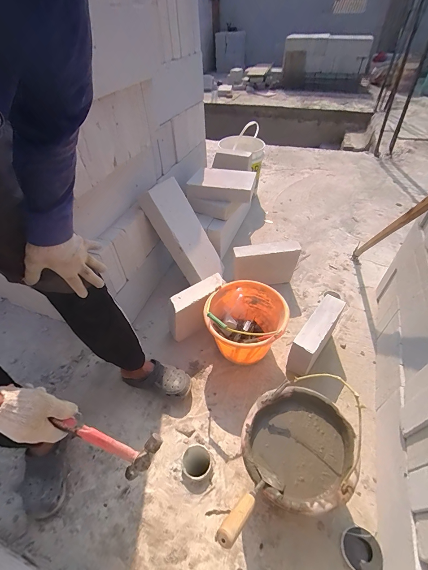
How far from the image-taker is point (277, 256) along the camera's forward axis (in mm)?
1215

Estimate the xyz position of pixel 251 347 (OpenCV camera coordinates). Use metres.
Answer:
(0.117, 0.198, 0.864)

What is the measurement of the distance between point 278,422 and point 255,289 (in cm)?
47.5

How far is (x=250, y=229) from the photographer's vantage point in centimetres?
158.0

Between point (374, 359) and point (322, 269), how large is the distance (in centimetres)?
48.3

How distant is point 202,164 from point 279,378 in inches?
44.09

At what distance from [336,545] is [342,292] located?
34.97 inches

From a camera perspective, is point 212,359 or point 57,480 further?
point 212,359

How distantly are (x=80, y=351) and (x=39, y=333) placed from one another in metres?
0.231

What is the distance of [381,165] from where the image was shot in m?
2.027

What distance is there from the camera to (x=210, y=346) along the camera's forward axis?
1.073 metres

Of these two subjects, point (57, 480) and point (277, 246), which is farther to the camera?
point (277, 246)

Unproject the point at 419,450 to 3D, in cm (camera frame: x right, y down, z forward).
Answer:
(44.8, 36.2, 59.7)

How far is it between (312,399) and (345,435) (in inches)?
4.38

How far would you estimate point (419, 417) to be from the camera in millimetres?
621

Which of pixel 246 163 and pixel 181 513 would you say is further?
pixel 246 163

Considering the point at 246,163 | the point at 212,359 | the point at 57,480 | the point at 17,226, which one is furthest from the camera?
the point at 246,163

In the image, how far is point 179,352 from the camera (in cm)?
109.2

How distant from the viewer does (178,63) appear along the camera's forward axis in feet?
3.754

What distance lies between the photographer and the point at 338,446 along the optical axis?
2.323ft

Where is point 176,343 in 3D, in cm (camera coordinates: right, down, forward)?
(-15.2, 23.8, 111.1)

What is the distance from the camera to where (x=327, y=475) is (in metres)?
0.670

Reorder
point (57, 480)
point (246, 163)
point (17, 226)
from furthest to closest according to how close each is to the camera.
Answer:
point (246, 163)
point (57, 480)
point (17, 226)
